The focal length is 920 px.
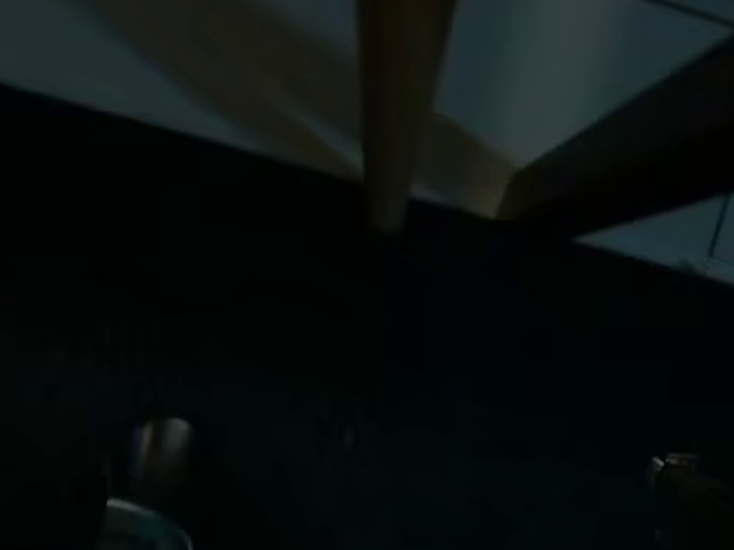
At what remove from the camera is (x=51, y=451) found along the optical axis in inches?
25.45

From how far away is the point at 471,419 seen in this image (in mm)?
682

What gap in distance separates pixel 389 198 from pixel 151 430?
0.240 m

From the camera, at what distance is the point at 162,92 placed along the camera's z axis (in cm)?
67.2

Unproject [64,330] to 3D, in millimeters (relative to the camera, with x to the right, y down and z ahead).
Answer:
(-219, 40, 653)

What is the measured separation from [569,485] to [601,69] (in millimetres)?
312

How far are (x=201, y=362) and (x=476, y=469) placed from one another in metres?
0.218

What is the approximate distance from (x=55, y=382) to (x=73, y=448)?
0.050 metres

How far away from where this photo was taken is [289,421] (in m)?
0.666

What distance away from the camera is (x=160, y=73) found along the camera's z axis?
673mm

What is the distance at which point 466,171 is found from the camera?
69.5 cm

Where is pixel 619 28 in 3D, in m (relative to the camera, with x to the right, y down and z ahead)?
(0.188, -0.183, 0.722)

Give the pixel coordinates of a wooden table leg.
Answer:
(407, 3)

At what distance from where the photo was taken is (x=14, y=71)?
66.3 cm

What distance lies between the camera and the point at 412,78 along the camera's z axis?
0.434m
